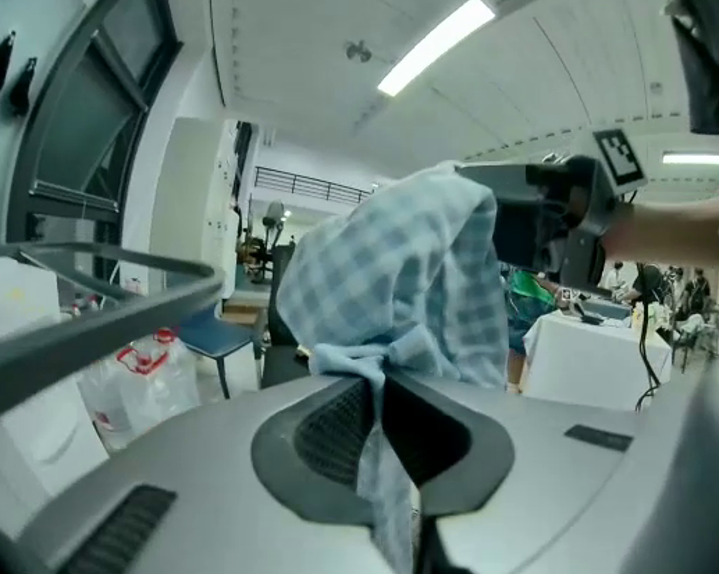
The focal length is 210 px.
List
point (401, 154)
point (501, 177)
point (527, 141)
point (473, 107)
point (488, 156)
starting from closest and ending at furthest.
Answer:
point (501, 177) → point (473, 107) → point (527, 141) → point (488, 156) → point (401, 154)

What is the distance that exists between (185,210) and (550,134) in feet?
13.006

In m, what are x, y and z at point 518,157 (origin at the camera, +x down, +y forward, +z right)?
(-1.789, 2.160, 2.242)

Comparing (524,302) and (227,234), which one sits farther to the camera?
(227,234)

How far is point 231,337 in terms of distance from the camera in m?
1.108

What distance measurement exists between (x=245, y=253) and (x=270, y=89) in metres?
3.053

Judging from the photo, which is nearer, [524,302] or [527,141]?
[524,302]

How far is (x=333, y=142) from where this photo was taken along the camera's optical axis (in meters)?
2.687

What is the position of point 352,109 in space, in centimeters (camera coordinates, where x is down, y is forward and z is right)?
(-228.6, 215.3, -12.4)

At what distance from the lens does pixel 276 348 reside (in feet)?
3.376

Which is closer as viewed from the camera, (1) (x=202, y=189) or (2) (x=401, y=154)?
(1) (x=202, y=189)

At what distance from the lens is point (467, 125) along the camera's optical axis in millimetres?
2038

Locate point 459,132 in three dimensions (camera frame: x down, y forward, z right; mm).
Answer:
(-2102, 2231, 1364)

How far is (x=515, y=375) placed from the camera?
1.210 metres

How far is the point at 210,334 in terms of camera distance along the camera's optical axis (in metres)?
1.068

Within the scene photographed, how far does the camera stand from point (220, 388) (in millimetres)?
1197

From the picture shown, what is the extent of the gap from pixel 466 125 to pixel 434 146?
720mm

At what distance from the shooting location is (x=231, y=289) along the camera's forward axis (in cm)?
246.6

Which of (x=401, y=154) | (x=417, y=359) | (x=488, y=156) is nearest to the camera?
(x=417, y=359)

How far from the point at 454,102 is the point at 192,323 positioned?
311.2cm

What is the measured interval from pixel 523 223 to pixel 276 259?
1.065m

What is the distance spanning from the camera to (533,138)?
184.3 cm

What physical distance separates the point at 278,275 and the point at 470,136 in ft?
10.077
